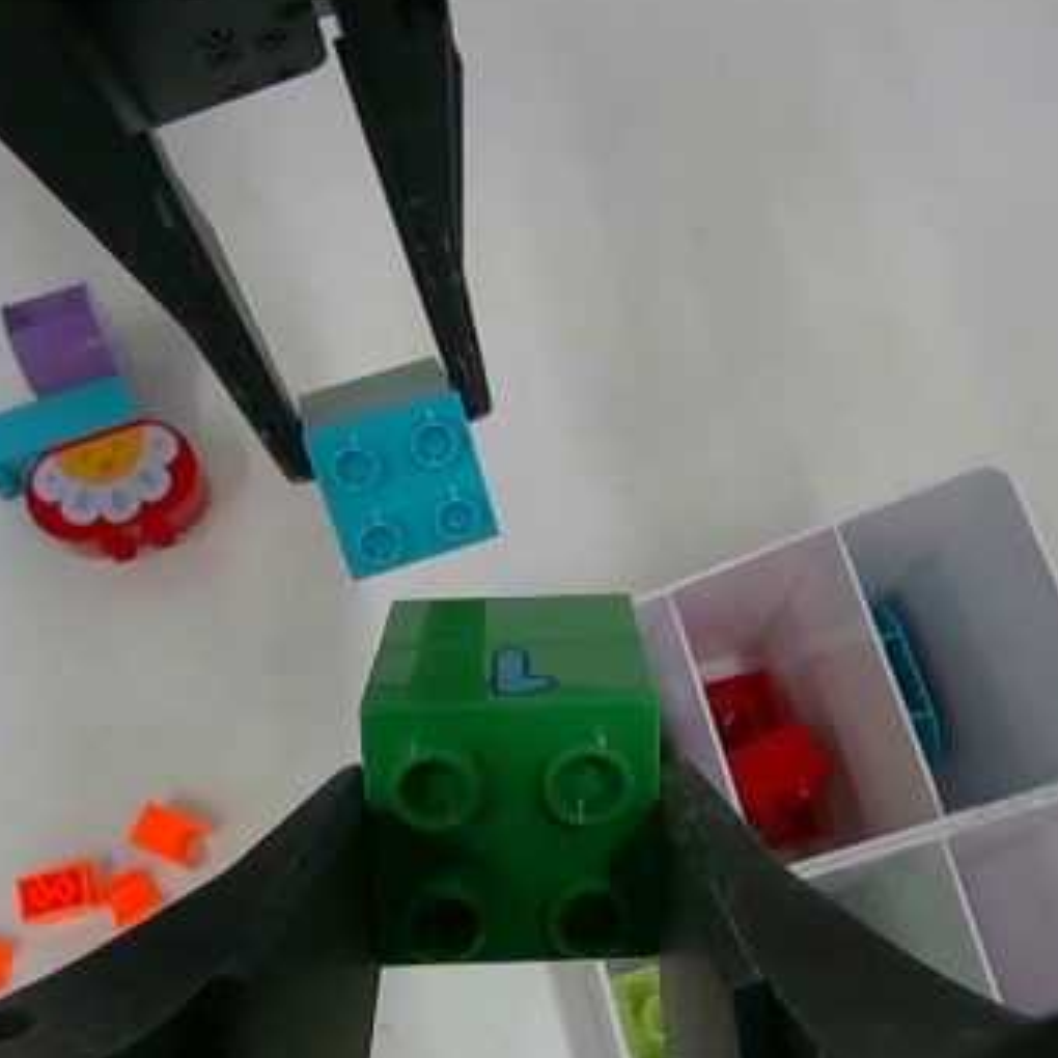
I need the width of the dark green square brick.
1.2 inches.
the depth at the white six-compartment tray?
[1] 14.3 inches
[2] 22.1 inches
[1] 14.3 inches
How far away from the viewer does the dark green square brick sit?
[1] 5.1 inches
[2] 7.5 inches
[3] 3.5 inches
[1] 5.1 inches
